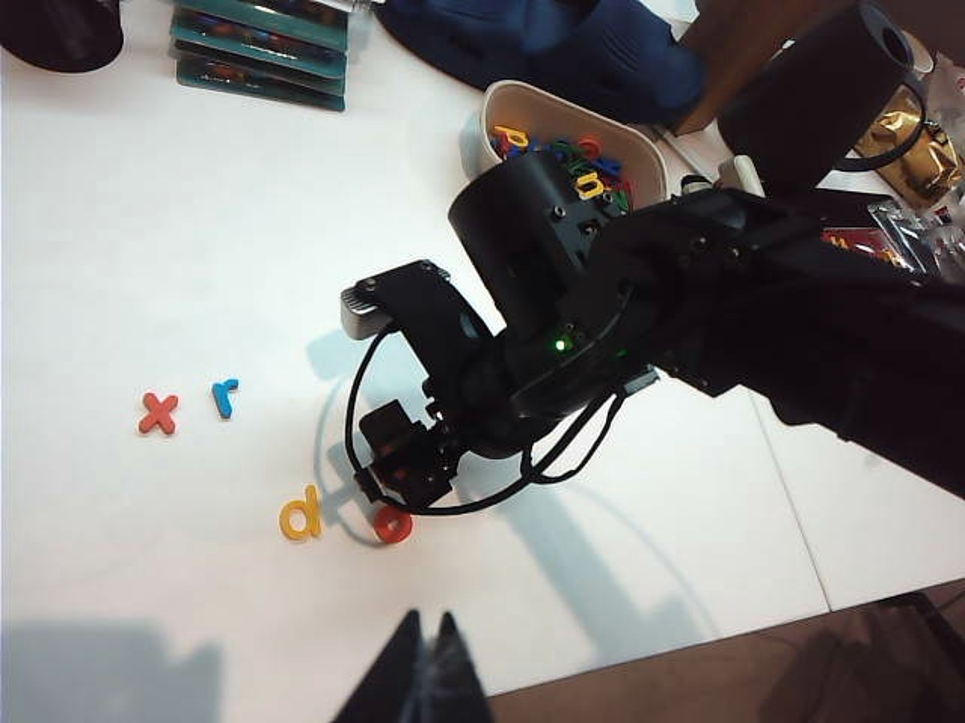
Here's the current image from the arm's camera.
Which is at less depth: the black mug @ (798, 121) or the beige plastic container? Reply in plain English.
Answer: Comparing how far the black mug @ (798, 121) and the beige plastic container are from the camera, the nearer is the beige plastic container.
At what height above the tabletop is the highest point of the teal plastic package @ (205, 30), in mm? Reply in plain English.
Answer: The top of the teal plastic package @ (205, 30) is 33 mm above the tabletop.
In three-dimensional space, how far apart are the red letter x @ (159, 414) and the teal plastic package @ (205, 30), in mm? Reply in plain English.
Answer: Measured point to point, the red letter x @ (159, 414) and the teal plastic package @ (205, 30) are 307 mm apart.
